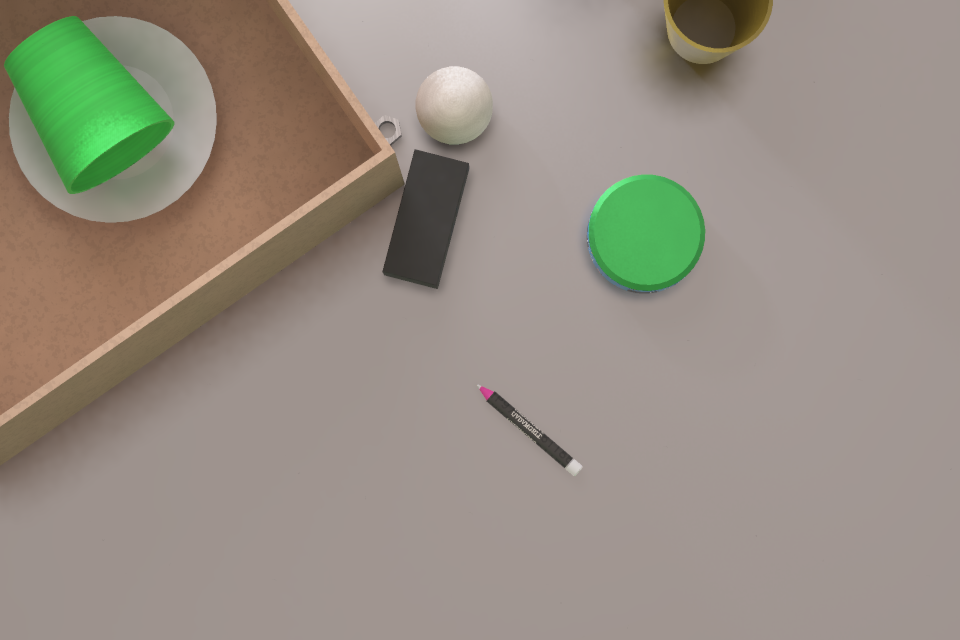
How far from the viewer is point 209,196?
61.92 inches

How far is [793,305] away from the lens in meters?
1.569

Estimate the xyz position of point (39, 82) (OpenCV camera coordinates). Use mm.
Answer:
(-310, -167, 1495)

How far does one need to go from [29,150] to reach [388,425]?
1.090 ft

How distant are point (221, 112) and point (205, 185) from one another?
56 mm

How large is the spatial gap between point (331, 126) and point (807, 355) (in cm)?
39.1

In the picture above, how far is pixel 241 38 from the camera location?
1.580 metres

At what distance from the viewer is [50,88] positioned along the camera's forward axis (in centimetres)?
149.2

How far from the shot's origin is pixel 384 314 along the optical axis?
1570 mm

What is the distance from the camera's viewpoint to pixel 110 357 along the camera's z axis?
1.428 meters

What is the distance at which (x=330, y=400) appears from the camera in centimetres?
156.6

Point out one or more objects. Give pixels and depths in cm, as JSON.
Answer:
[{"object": "can", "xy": [645, 233], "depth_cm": 153.8}, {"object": "pen", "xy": [531, 431], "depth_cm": 155.4}]

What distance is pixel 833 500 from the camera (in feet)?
5.120

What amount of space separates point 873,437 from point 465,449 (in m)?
0.300

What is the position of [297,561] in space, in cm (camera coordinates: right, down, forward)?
(-13.4, 17.7, 155.9)
